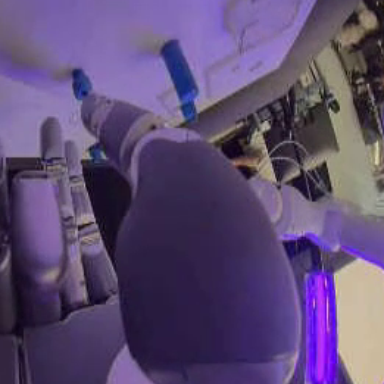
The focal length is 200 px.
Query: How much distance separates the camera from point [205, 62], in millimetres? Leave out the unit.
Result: 210
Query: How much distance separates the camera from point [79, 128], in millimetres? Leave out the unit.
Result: 195
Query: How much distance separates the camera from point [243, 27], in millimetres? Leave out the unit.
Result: 153
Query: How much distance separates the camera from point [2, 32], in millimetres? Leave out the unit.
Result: 53
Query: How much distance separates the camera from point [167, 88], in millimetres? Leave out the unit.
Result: 219
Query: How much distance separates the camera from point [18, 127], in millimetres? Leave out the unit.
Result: 128
